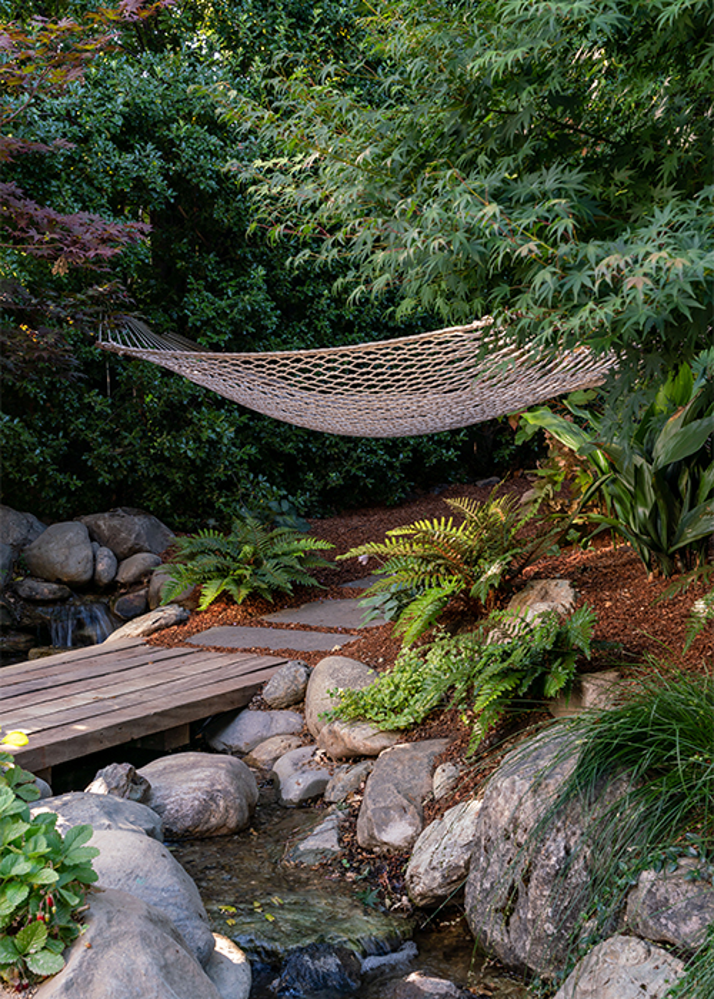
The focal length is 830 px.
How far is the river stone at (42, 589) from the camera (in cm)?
501.6
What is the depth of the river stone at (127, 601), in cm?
510.2
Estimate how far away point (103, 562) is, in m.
5.21
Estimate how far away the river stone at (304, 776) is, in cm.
282.4
